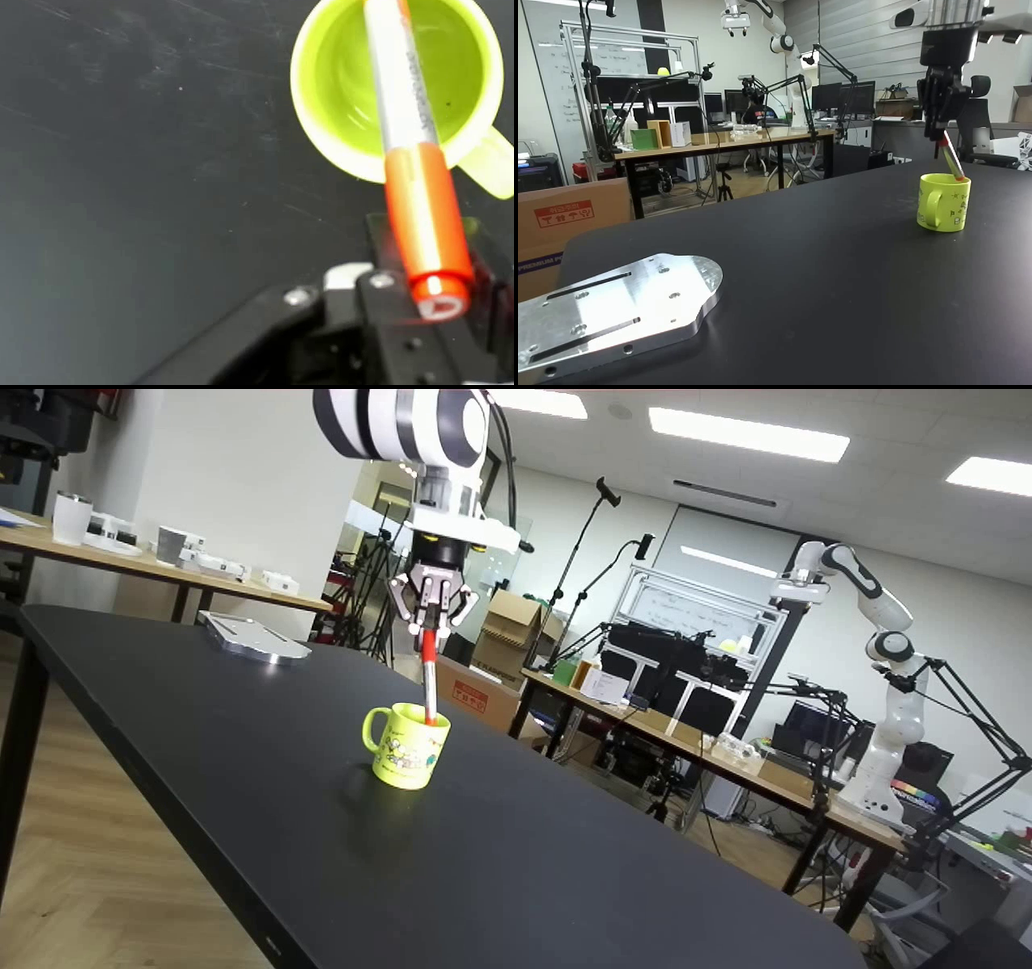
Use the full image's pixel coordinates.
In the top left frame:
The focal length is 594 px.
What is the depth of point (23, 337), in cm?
44.1
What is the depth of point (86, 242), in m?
0.406
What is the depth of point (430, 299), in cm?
14.1
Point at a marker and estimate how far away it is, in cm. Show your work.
Location: (400, 76)
Endpoints: (385, 156), (439, 144)
Span in pixels = √((439 - 385)² + (156 - 144)²) = 55 px
Real span ≈ 1.6 cm
Depth = focal length × real span / span in pixels = 594 × 1.6 / 55 = 17.3 cm
